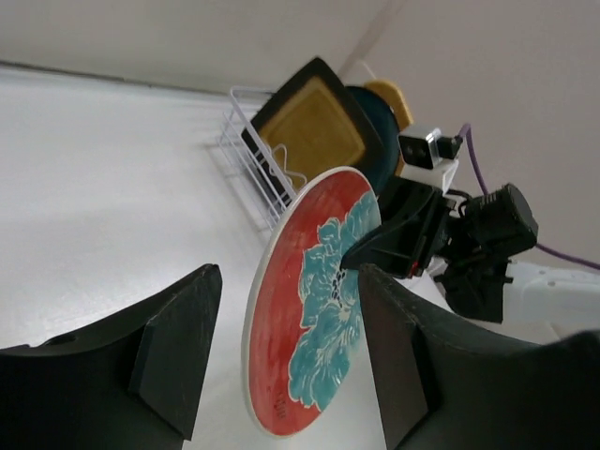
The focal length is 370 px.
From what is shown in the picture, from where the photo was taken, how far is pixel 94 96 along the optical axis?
1.783 feet

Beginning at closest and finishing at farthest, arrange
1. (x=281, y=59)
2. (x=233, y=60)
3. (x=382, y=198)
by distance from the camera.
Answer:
(x=382, y=198)
(x=233, y=60)
(x=281, y=59)

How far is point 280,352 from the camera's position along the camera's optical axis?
10.12 inches

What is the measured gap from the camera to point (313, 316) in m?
0.301

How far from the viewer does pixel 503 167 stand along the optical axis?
2.385 ft

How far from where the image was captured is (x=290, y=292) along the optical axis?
26.5 centimetres

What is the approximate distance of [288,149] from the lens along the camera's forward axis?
601mm

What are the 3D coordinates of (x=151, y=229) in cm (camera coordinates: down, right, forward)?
(-0.1, -19.8, 47.9)

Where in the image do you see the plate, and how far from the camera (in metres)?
(315,299), 0.301 metres

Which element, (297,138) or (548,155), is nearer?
(297,138)

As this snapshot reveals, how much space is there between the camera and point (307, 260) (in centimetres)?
28.2

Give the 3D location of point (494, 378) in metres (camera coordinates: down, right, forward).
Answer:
(0.019, 0.025, 0.047)

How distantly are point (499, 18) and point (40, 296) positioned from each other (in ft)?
2.776

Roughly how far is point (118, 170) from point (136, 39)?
22.3cm

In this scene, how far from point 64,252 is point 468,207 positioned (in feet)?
1.466

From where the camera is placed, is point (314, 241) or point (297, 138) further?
point (297, 138)

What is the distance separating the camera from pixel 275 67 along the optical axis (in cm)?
78.6

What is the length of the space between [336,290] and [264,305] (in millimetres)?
112
